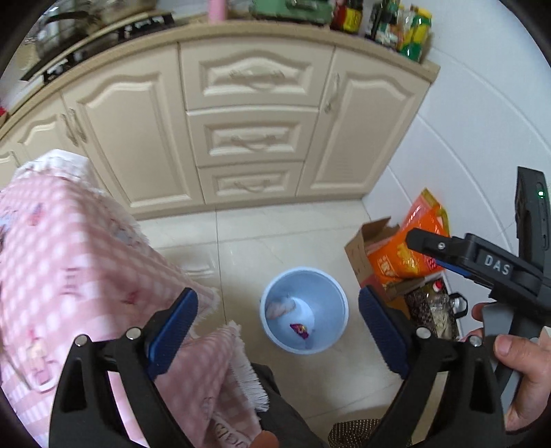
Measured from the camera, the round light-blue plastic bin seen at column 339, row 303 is 58.7 centimeters away.
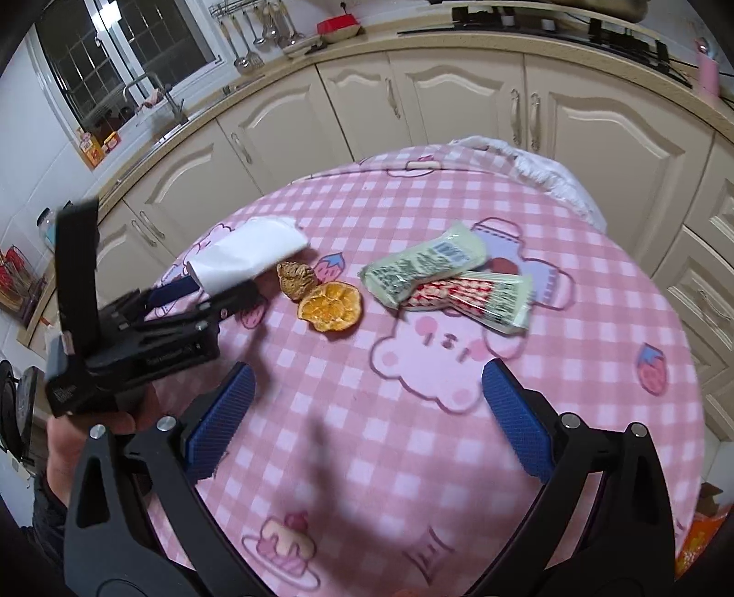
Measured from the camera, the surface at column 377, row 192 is 24.6 centimeters away.
